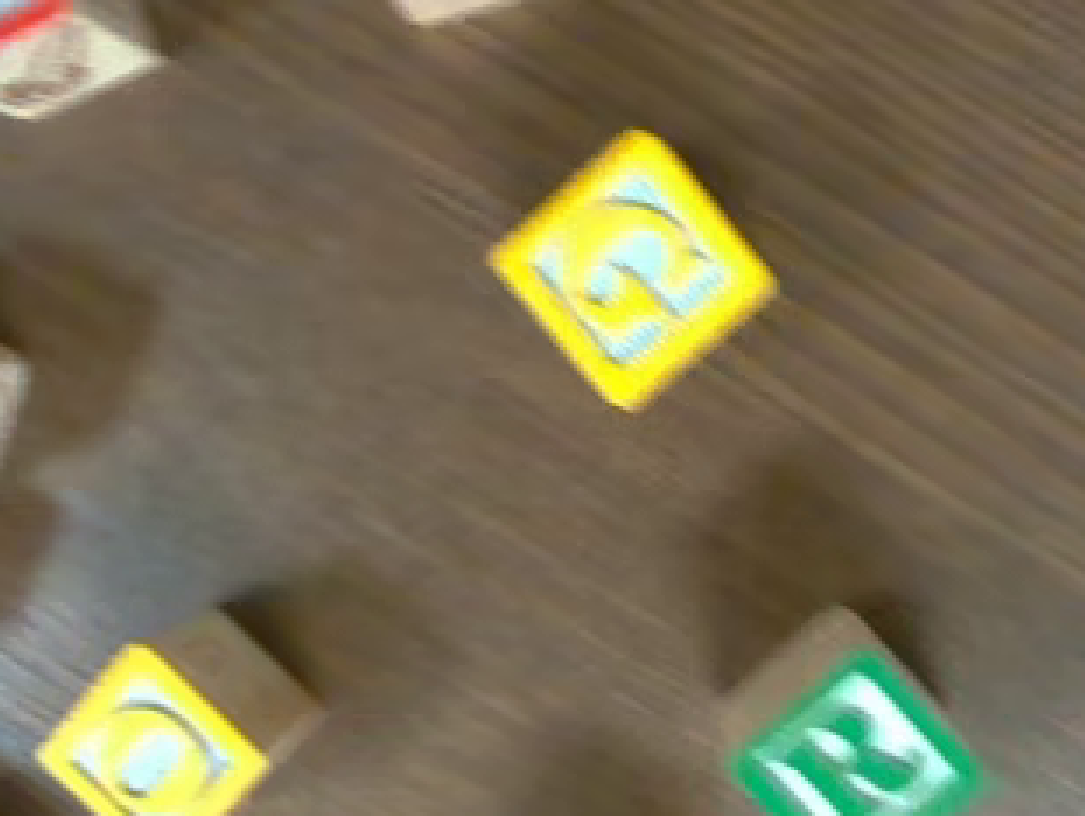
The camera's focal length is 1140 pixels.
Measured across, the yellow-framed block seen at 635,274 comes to 3.1cm.
